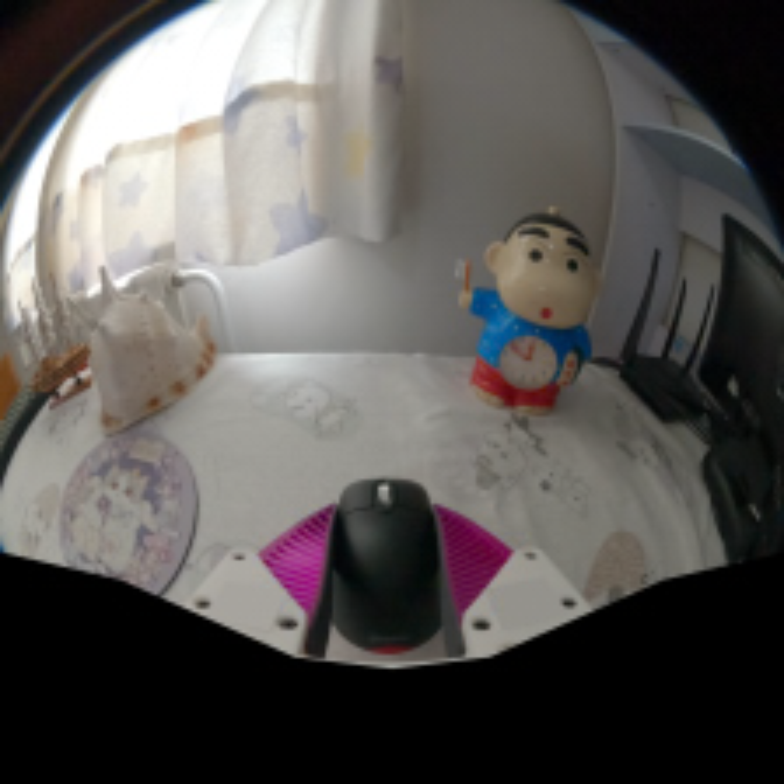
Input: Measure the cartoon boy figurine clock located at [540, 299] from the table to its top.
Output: It stands 8.2 inches high.
